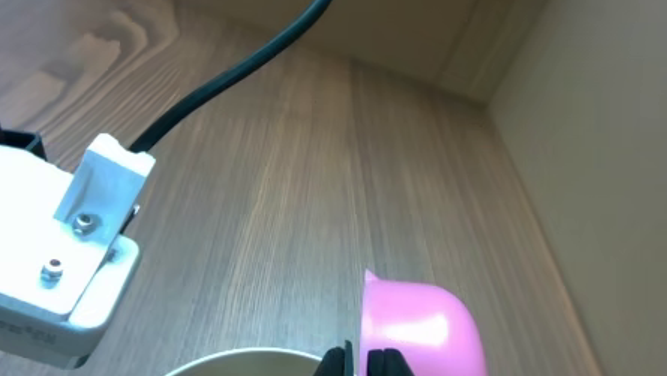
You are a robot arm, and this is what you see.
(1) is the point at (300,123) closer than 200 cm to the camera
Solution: yes
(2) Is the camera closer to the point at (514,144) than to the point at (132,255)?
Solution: no
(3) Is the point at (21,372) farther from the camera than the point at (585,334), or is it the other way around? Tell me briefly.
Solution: The point at (585,334), by depth.
